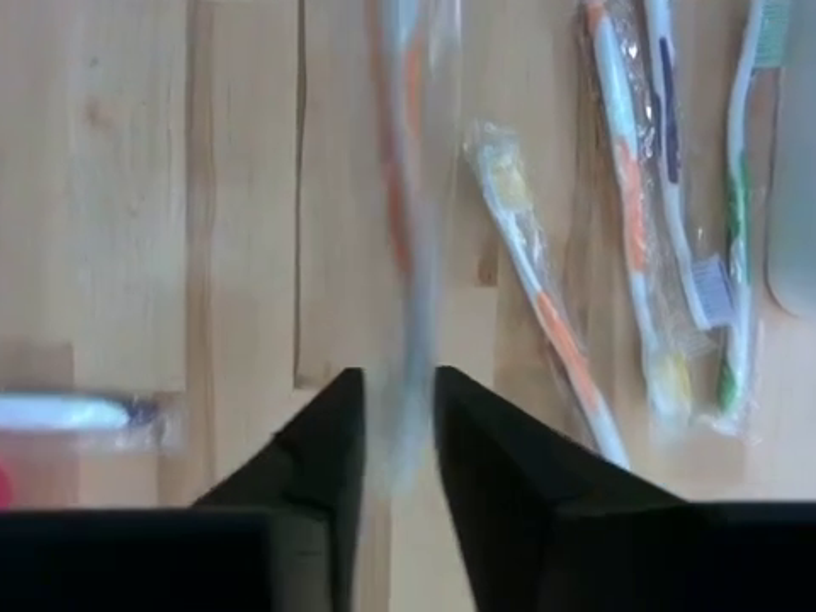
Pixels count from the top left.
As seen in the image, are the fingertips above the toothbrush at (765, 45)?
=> no
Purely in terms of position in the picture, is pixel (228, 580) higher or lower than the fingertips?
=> lower
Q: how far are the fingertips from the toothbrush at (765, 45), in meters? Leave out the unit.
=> 0.248
